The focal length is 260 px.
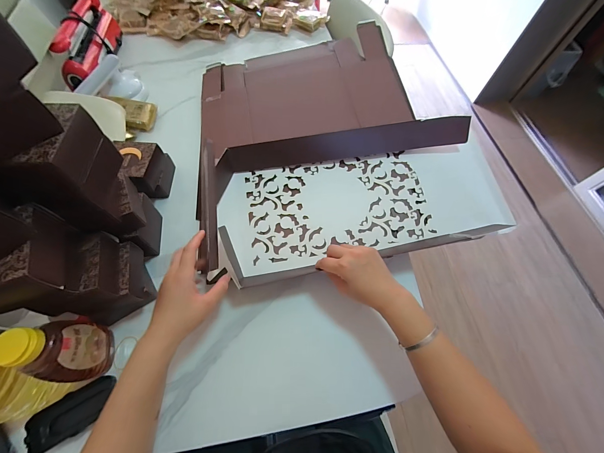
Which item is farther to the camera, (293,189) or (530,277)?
(530,277)

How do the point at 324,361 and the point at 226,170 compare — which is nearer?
the point at 324,361

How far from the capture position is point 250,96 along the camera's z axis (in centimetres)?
67.5

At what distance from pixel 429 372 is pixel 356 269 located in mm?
155

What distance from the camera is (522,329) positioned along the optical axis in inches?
44.63

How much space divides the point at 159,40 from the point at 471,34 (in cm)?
220.7

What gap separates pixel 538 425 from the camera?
99.7 centimetres

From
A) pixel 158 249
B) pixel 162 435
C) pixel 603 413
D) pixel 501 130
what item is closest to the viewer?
pixel 162 435

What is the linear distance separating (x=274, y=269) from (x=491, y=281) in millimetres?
1228

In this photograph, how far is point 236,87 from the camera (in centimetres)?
68.7

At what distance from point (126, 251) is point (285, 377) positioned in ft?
1.057

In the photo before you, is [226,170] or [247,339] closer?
[247,339]

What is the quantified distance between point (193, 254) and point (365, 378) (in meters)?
0.326

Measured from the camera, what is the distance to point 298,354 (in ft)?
1.419

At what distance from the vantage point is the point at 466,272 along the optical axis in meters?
1.246

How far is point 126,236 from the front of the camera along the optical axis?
0.416m

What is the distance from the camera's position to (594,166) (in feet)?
4.809

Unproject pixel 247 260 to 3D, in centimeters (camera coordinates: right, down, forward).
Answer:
(-10.0, 6.3, 48.0)

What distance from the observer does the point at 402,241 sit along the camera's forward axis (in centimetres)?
49.4

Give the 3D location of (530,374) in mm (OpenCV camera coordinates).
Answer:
(925, 598, 1051)

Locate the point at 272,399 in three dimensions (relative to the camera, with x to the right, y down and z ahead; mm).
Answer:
(-47, 271, 406)

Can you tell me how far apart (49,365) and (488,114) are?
2357mm

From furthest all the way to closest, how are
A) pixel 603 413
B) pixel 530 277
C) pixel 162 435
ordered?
pixel 530 277, pixel 603 413, pixel 162 435
